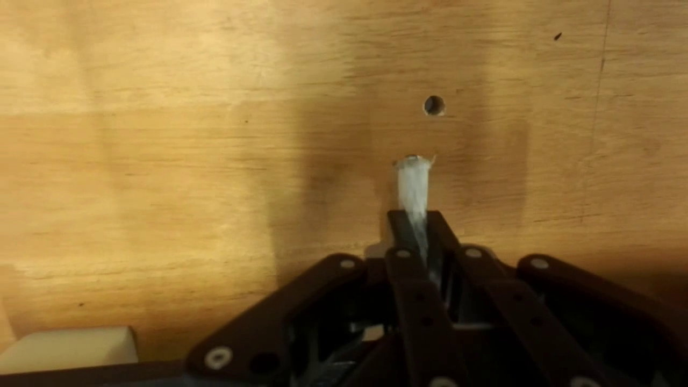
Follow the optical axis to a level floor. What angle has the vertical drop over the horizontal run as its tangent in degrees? Roughly 73 degrees
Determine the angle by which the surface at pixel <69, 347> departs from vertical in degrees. Roughly 17 degrees
